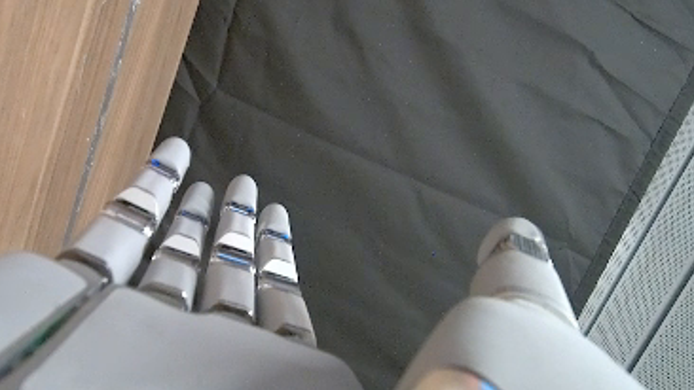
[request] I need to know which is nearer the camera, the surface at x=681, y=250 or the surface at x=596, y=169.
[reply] surface at x=596, y=169
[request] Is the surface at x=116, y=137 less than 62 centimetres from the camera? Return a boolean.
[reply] true
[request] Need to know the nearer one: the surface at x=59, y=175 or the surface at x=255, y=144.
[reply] surface at x=59, y=175
